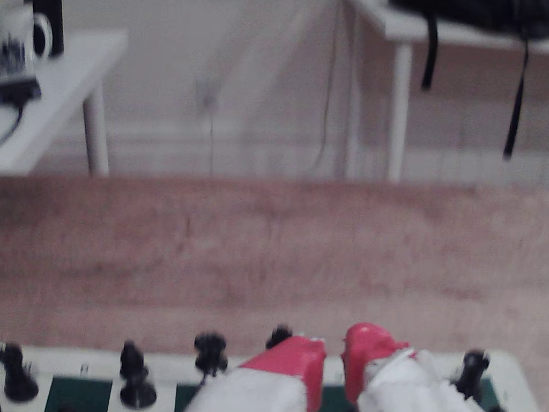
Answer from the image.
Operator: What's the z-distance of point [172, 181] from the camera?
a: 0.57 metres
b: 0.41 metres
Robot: a
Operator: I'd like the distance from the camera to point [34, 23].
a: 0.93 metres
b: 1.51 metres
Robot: a
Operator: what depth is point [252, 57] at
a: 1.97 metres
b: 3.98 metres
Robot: a
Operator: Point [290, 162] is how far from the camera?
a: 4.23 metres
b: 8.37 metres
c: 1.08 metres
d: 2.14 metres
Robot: d
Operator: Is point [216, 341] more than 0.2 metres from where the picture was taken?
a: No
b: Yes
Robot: b
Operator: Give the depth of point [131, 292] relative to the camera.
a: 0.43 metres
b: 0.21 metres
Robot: a
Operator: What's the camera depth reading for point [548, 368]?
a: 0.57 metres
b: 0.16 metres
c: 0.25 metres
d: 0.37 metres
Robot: d
